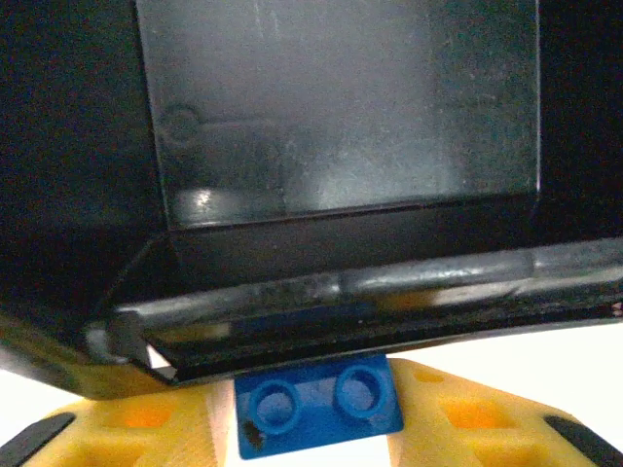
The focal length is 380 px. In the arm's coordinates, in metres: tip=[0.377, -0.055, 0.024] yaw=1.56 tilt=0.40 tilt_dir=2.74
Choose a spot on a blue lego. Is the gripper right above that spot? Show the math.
Blue lego: pixel (319, 404)
Where the gripper would land: (308, 376)
Offset right in the image ≈ -0.002 m
Offset up in the image ≈ 0.005 m (as if seen from straight overhead; perspective puts the point's pixel below the landing spot)
Image right, in the arm's axes = (cos(yaw), sin(yaw)) = (cos(1.56), sin(1.56)) = (0.011, 1.000)
Image up, in the arm's axes = (-sin(yaw), cos(yaw)) = (-1.000, 0.011)
Move = offset right × image right + offset up × image up = -0.002 × (0.011, 1.000) + 0.005 × (-1.000, 0.011) = (-0.005, -0.002) m
New position = tip + move = (0.377, -0.055) + (-0.005, -0.002) = (0.372, -0.057) m
Distance to move = √((-0.005)² + (-0.002)²) = 0.005 m
Lined up (within 0.02 m)? 0.005 < 0.02, so yes
